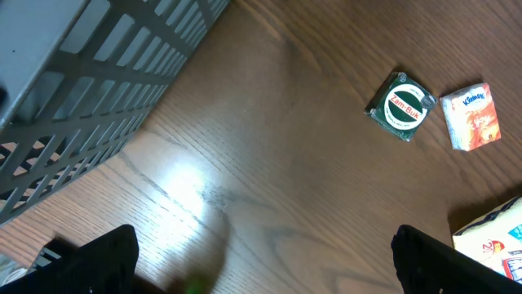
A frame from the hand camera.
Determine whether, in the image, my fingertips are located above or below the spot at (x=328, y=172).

Below.

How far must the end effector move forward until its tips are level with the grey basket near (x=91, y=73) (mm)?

69 mm.

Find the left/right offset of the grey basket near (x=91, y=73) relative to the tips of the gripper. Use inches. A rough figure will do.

Left by 3 in.

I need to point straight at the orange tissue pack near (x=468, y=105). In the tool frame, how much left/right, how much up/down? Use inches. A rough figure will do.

Right by 10 in, down by 1 in.

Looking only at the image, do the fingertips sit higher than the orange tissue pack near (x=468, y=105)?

No.

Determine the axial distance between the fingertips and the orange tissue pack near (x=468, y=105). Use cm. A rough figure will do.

24 cm.

